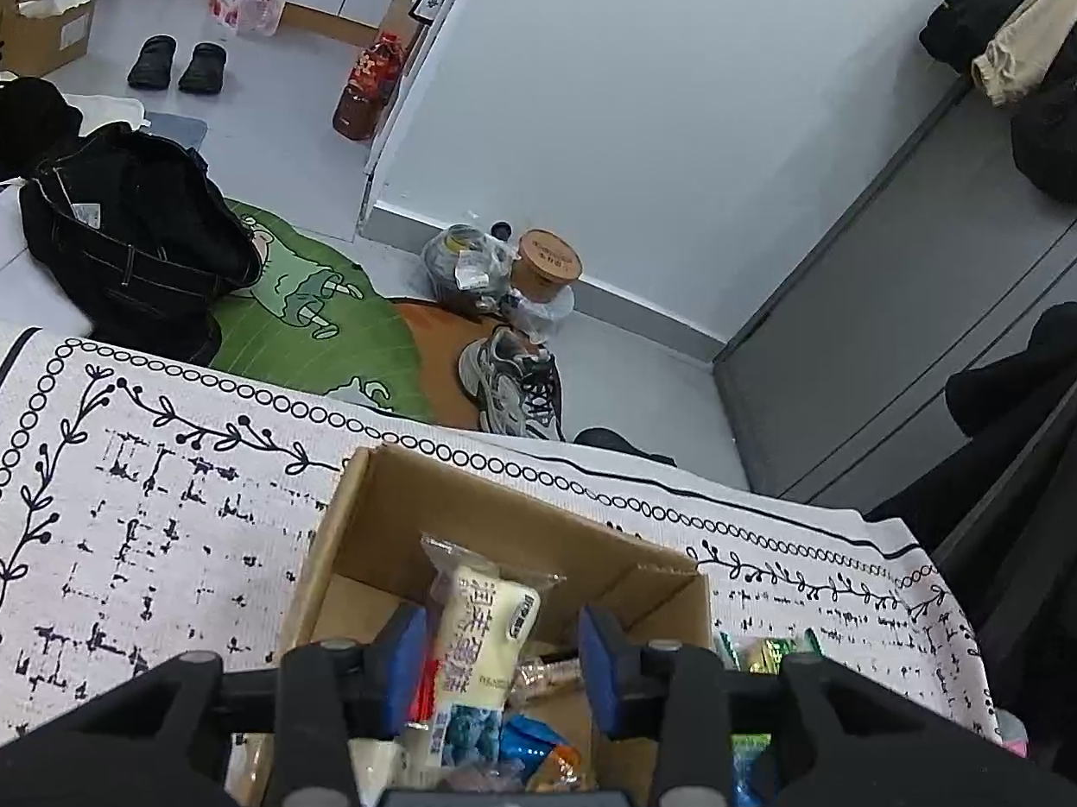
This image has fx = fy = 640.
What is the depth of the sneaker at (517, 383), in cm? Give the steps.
Real size ≈ 16.3 cm
Endpoints: (461, 386), (559, 382)
Size in pixels = √((559 − 461)² + (386 − 382)²) = 98 px
Distance = focal length × real size ÷ size in pixels = 640 × 16.3 ÷ 98 = 106.4 cm
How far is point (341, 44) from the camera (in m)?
1.789
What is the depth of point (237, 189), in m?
1.142
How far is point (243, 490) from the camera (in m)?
0.296
